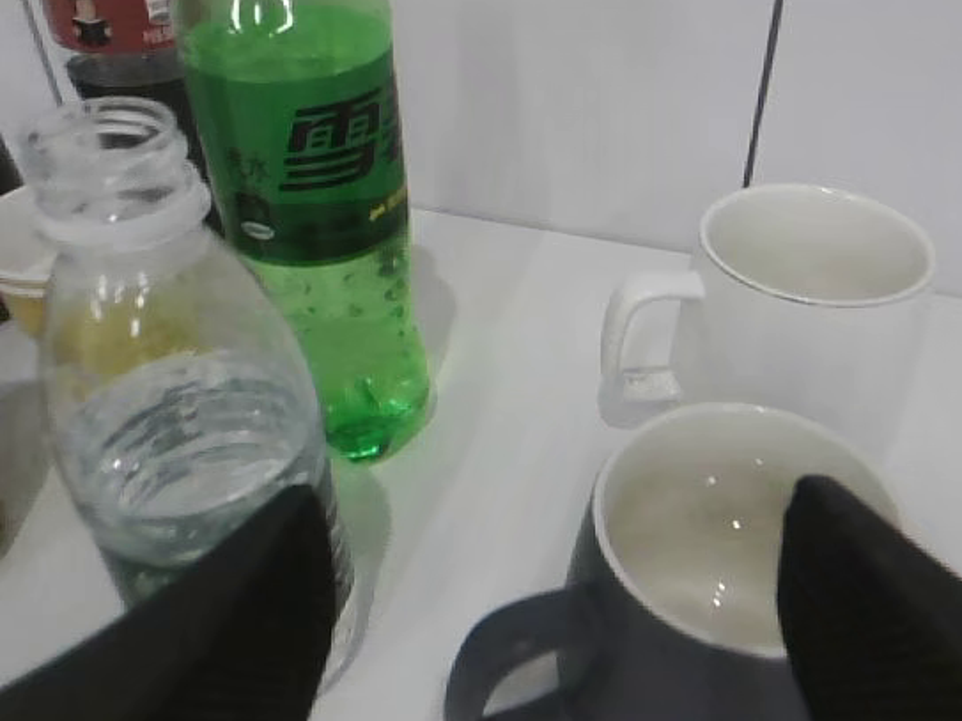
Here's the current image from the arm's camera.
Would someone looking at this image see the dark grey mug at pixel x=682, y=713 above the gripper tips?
Nope.

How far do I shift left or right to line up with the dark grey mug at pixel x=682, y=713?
Right: 1.1 in.

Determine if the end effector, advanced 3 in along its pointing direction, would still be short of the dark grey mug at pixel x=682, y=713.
Nope.

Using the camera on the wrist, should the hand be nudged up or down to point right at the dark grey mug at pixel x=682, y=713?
Down.

